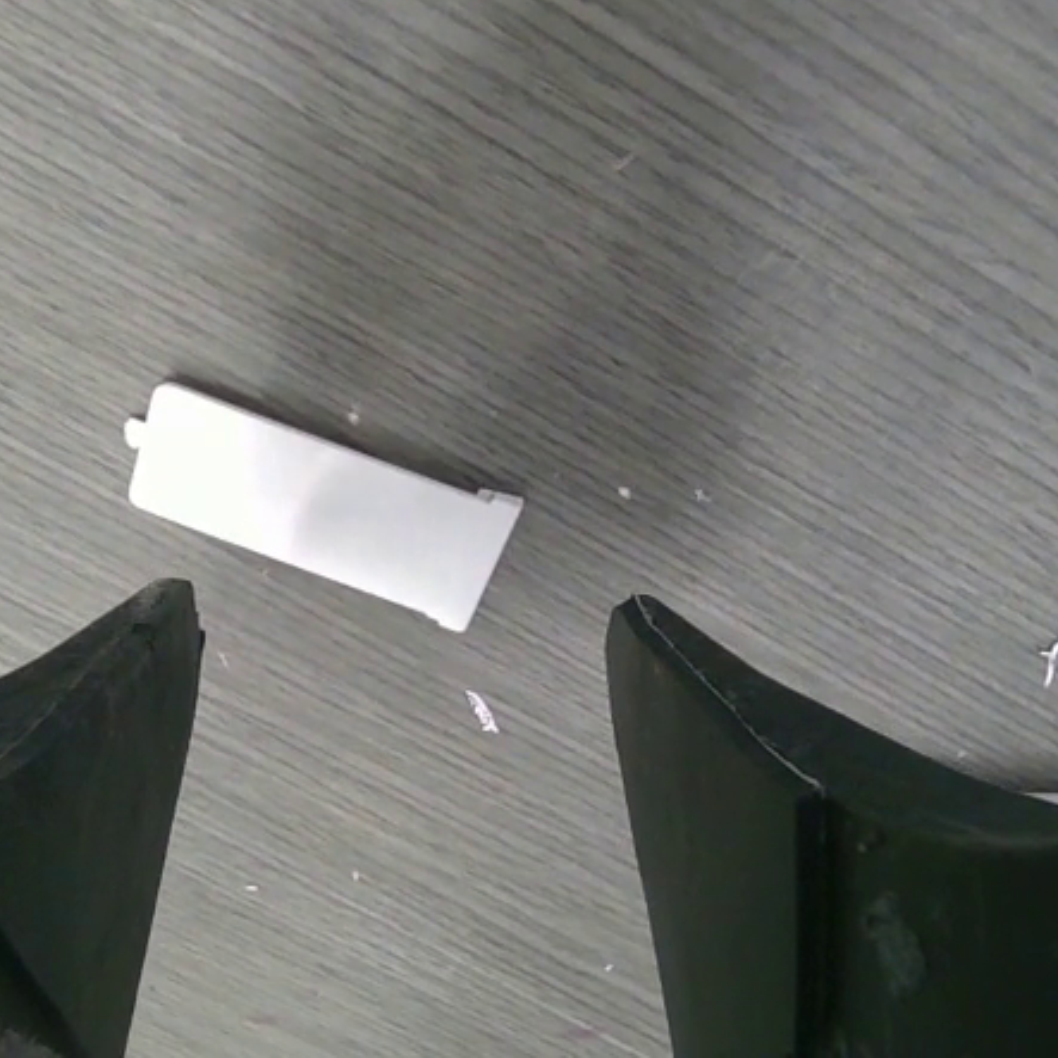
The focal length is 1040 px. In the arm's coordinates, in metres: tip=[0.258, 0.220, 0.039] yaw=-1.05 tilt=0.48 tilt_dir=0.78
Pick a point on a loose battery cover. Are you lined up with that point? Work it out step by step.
Loose battery cover: at (323, 505)
Where the gripper would land: (422, 531)
Offset right in the picture: about -0.016 m
Offset up in the picture: about 0.004 m
Picture right, in the arm's axes = (cos(yaw), sin(yaw)) = (cos(-1.05), sin(-1.05)) = (0.498, -0.867)
Picture up, in the arm's axes = (-sin(yaw), cos(yaw)) = (0.867, 0.498)
Move = offset right * picture right + offset up * picture up = -0.016 * (0.498, -0.867) + 0.004 * (0.867, 0.498) = (-0.004, 0.016) m
Goal = tip + move = (0.258, 0.220) + (-0.004, 0.016) = (0.254, 0.236) m
Distance to move = sqrt((-0.004)^2 + 0.016^2) = 0.016 m
Lined up (within 0.02 m)? 0.016 < 0.02, so yes
